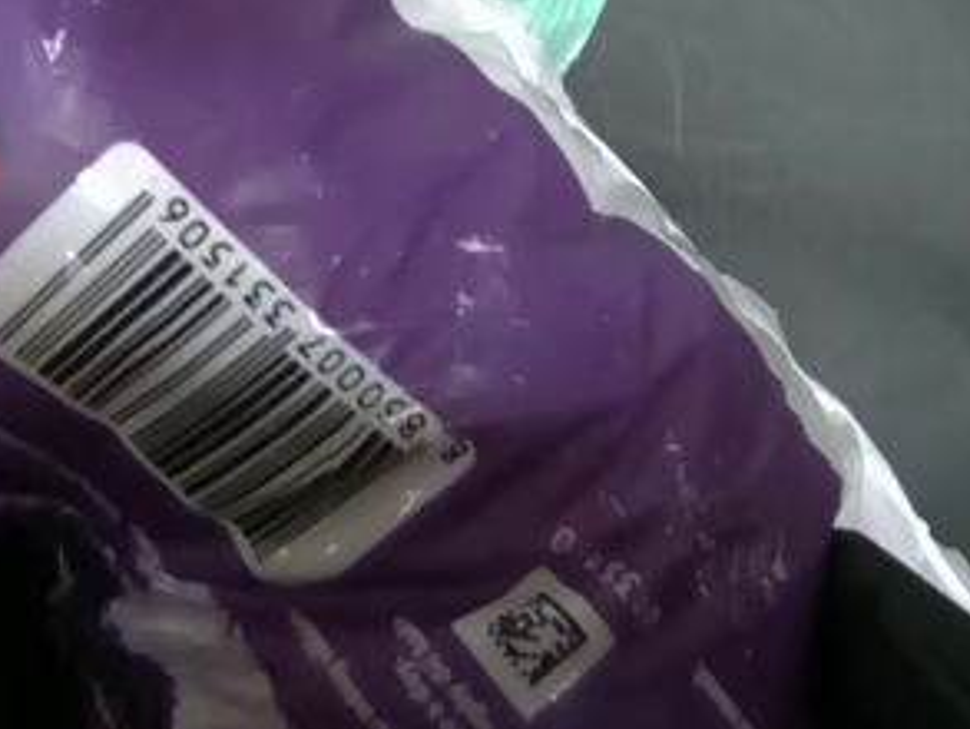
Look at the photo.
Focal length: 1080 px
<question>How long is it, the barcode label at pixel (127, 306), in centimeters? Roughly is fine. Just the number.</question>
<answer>3</answer>
